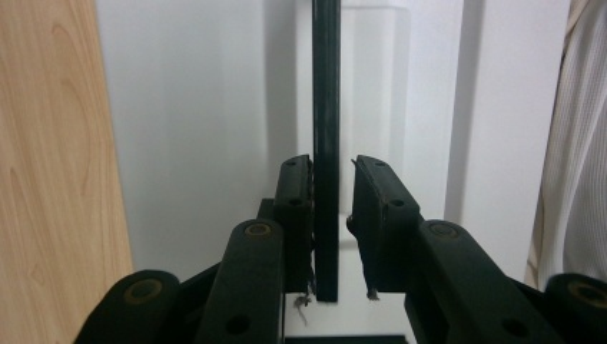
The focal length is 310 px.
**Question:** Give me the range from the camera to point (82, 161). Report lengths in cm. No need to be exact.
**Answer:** 27

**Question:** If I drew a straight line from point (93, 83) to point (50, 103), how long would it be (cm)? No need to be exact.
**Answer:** 4

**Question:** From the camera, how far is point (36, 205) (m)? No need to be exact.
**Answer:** 0.28

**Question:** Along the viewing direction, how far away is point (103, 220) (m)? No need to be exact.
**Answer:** 0.28

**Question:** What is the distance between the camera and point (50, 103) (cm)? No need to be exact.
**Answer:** 26

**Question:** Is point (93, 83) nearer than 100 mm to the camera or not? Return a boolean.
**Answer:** False

